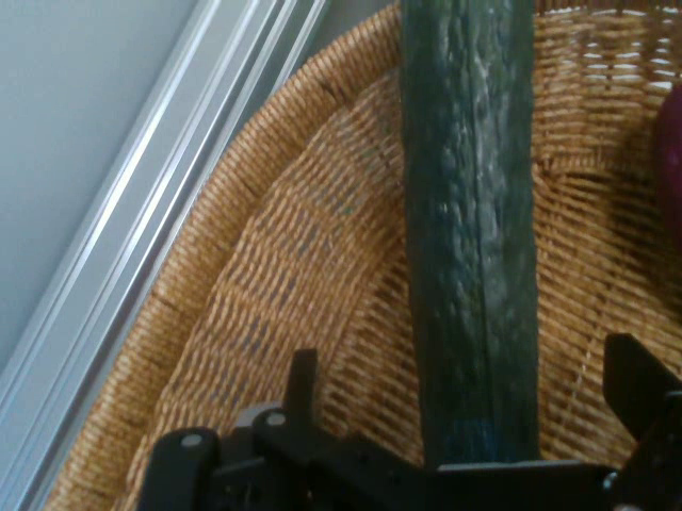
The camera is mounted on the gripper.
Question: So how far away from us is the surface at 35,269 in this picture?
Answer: Looks like 33.0 cm.

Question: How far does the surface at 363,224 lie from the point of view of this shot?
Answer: The depth is 26.0 cm.

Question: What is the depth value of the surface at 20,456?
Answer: About 30.6 cm.

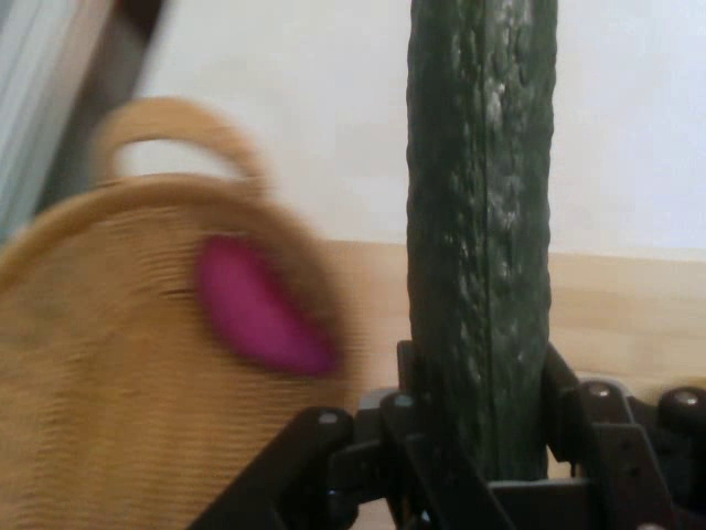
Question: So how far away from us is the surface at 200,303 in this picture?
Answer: Looks like 42.1 cm.

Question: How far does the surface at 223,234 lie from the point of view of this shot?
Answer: The depth is 41.3 cm.

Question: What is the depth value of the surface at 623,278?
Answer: About 39.6 cm.

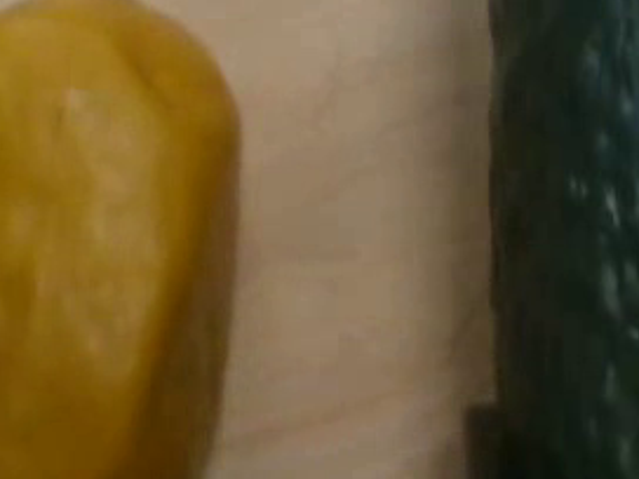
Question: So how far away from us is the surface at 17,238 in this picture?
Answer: Looks like 18.9 cm.

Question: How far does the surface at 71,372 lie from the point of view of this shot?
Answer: The depth is 18.7 cm.

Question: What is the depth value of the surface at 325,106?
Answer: About 23.2 cm.

